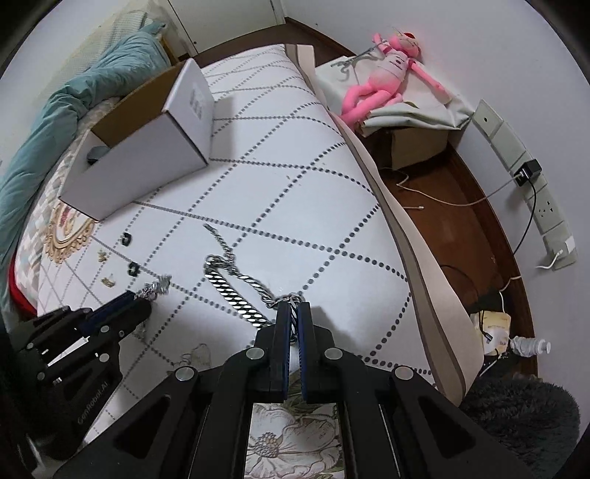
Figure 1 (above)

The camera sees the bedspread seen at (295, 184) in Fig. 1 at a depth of 16 cm.
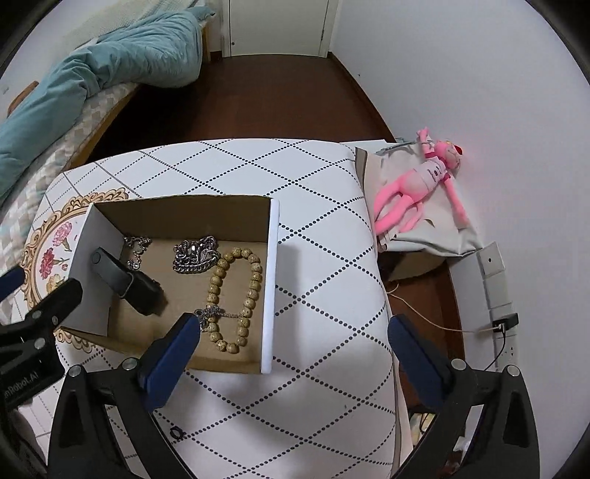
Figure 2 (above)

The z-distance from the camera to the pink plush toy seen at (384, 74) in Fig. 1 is 47 cm.
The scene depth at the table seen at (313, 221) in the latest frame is 24 cm.
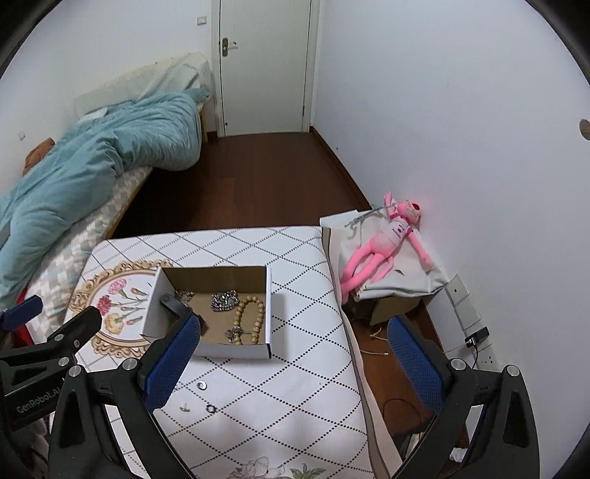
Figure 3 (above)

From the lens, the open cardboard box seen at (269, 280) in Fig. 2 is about 14 cm away.
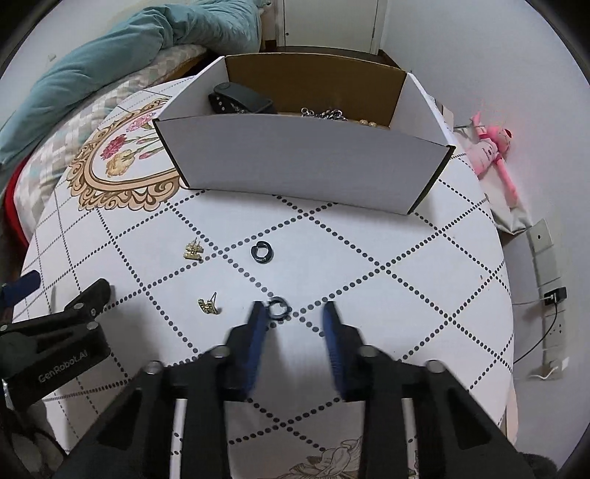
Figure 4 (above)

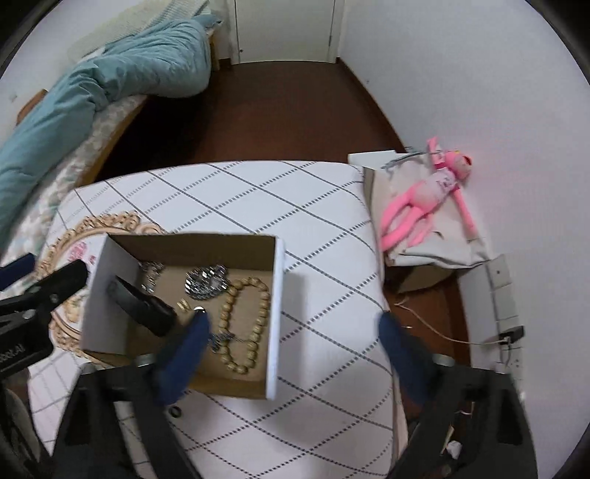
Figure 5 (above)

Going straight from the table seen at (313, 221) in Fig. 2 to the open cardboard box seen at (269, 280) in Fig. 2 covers 12 cm.
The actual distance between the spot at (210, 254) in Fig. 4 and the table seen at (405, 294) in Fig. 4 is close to 13 cm.
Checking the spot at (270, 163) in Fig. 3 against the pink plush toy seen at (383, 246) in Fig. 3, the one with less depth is the pink plush toy seen at (383, 246) in Fig. 3.
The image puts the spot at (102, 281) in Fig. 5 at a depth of 16 cm.
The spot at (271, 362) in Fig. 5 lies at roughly 13 cm from the camera.
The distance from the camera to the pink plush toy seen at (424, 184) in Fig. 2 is 56 cm.
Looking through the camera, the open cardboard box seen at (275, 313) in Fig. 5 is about 15 cm away.
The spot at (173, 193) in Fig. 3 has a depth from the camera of 133 cm.
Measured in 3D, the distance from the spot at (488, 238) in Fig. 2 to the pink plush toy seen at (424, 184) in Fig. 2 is 25 cm.
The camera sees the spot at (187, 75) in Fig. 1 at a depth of 15 cm.
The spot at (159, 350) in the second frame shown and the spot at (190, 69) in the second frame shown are 132 cm apart.
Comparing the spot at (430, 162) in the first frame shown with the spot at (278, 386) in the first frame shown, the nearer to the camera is the spot at (278, 386) in the first frame shown.
